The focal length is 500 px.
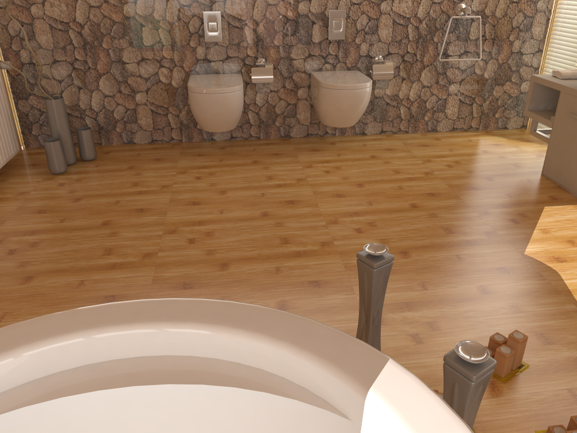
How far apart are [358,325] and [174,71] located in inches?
105

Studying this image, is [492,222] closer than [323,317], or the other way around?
[323,317]

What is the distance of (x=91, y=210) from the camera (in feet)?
9.05

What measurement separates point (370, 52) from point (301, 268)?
2146mm

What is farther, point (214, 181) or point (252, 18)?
point (252, 18)

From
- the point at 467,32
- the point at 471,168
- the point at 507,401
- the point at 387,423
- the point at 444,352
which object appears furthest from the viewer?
the point at 467,32

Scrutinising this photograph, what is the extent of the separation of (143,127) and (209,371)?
326cm

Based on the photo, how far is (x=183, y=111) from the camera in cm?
372

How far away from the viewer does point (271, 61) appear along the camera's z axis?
3637 millimetres

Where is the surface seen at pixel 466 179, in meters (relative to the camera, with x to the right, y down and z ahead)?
(1.12, -0.23, 3.14)

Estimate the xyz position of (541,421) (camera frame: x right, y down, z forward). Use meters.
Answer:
(0.74, 0.60, 1.45)

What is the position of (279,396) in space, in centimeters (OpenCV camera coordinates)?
(-1, 27, 75)

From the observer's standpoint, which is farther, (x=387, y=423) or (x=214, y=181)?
(x=214, y=181)

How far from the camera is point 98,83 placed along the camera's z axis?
3559mm

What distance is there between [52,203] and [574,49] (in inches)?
143

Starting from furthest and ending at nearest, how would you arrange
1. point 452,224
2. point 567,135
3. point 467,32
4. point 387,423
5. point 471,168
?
point 467,32 > point 471,168 > point 567,135 > point 452,224 > point 387,423

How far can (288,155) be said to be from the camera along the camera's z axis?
3556 mm

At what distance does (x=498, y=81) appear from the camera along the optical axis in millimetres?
3916

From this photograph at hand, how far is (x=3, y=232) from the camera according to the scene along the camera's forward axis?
2522 mm

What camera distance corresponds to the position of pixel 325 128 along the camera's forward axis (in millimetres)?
3909

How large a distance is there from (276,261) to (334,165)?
130cm

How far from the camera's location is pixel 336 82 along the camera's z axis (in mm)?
3352

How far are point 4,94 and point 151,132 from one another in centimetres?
98
